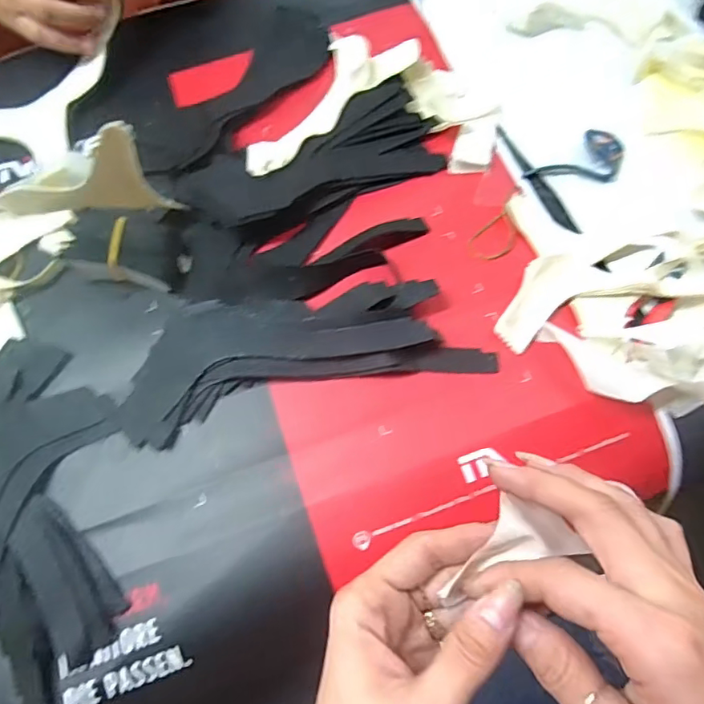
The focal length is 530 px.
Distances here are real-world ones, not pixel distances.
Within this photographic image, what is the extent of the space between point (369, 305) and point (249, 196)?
0.371 feet

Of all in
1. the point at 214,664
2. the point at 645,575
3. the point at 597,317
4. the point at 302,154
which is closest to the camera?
the point at 645,575

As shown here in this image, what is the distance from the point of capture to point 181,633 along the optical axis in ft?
1.005

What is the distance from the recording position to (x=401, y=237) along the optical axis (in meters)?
0.391

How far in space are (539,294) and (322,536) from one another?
0.208 meters

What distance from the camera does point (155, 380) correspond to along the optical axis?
353mm

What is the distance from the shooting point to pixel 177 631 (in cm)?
30.6

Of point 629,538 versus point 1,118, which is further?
point 1,118

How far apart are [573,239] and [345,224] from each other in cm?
16.4

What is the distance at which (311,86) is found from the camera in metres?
0.431

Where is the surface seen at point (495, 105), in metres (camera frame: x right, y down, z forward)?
(0.114, -0.196, 0.423)

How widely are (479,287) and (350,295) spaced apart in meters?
0.090

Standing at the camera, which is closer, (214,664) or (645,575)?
(645,575)

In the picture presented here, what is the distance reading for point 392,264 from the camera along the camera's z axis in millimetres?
382

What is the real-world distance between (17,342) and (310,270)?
20.8 centimetres

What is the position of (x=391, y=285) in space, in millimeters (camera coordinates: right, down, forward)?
(27, -44, 358)

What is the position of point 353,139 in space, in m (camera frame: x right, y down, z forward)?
(0.001, -0.162, 0.406)

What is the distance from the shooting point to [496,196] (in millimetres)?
393

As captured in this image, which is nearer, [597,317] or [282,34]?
[597,317]

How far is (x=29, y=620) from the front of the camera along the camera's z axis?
0.997 ft

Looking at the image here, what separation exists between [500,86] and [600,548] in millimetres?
364

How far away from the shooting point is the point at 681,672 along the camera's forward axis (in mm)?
174

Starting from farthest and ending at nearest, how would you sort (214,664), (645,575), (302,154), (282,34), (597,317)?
(282,34) > (302,154) > (597,317) > (214,664) > (645,575)
